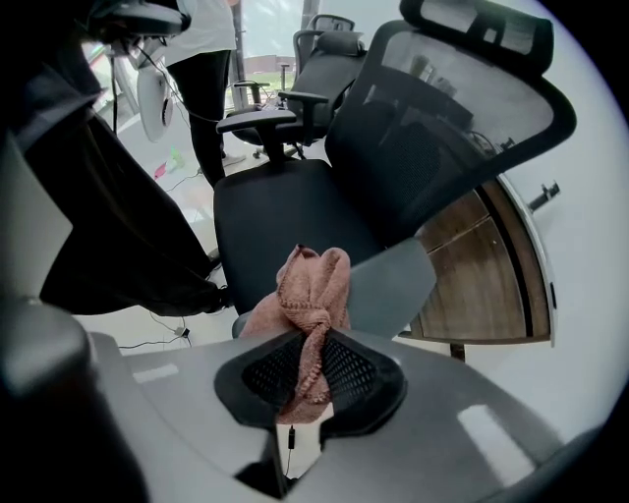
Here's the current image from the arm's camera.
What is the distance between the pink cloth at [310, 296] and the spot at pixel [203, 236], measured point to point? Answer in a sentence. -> It comes to 101.2 cm.
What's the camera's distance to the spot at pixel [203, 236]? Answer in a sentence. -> I'd say 81.6 cm.
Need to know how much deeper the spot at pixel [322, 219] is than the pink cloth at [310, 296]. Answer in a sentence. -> The spot at pixel [322, 219] is farther by 30.6 cm.
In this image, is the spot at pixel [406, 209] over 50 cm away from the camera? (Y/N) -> N
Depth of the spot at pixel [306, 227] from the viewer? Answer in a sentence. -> The depth is 40.0 cm.
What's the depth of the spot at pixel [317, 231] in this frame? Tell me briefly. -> Somewhere near 39.8 cm.
